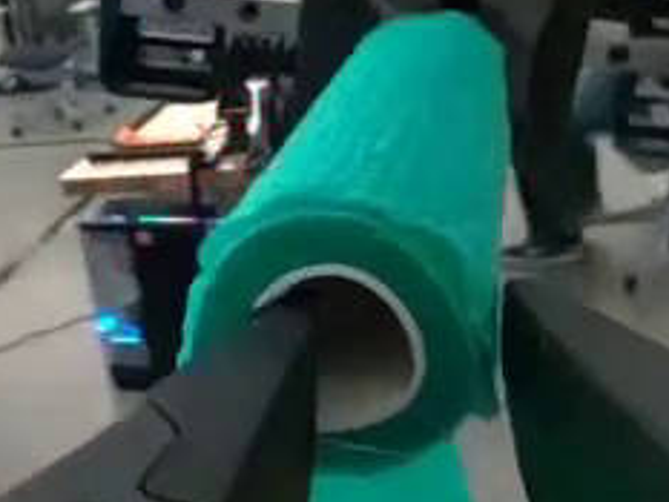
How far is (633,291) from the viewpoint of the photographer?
2930 millimetres

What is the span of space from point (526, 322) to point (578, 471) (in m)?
0.017

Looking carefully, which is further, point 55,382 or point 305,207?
point 55,382

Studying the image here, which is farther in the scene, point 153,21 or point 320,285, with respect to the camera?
point 153,21

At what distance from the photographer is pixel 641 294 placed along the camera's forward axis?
2908 mm

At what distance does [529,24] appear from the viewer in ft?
0.706

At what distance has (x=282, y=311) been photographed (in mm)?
96

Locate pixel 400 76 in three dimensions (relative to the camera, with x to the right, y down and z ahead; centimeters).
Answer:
(1.0, -2.7, 14.1)

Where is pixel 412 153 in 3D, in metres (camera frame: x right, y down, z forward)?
(0.009, -0.012, 0.113)

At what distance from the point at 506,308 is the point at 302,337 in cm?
2.6

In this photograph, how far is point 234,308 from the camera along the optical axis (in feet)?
0.328

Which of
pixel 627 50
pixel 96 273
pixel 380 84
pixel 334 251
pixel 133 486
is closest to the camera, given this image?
pixel 133 486

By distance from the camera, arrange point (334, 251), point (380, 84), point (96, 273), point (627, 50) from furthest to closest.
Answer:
point (96, 273) → point (627, 50) → point (380, 84) → point (334, 251)

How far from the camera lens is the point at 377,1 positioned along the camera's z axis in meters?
0.209

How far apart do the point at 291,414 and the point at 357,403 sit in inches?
0.72

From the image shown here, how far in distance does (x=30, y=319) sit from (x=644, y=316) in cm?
196.2

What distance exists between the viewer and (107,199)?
2411 millimetres

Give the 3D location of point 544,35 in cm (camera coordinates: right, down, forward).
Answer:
(4.9, -5.0, 21.5)

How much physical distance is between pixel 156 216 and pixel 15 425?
72.1cm

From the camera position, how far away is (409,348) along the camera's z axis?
0.330 ft

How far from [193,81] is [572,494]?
0.188 m

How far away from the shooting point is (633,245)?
324.2cm

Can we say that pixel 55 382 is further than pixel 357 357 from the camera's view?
Yes
